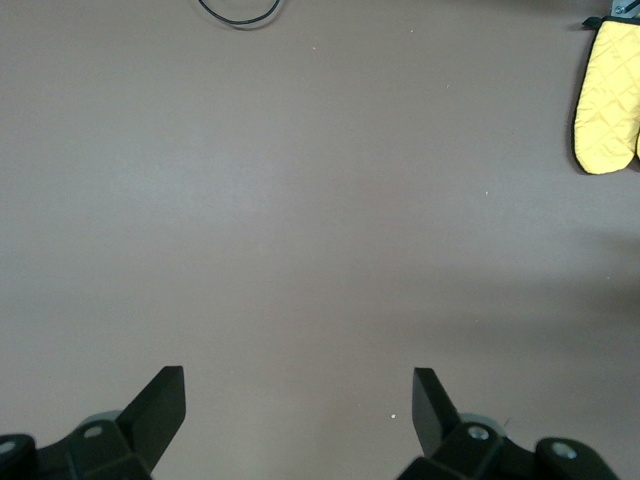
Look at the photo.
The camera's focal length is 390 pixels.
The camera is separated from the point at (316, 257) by 62.3 centimetres.
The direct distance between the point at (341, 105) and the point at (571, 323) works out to 51.2 centimetres.
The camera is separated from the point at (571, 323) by 62.5 centimetres.
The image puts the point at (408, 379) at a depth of 63.2 centimetres.
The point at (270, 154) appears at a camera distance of 61.7 centimetres.
